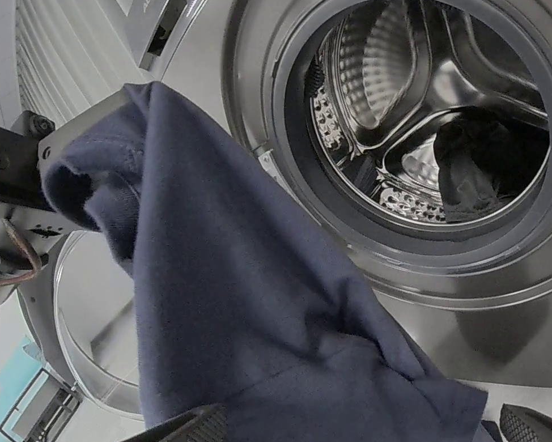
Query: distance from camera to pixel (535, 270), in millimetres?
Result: about 230 millimetres
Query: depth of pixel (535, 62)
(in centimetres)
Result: about 14.7 centimetres
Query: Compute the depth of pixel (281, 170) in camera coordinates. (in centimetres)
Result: about 40.9 centimetres
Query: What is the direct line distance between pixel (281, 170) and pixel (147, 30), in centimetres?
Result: about 27.6 centimetres
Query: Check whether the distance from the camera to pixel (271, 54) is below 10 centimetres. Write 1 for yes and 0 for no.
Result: 0
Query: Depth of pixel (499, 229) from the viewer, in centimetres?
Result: about 26.8 centimetres
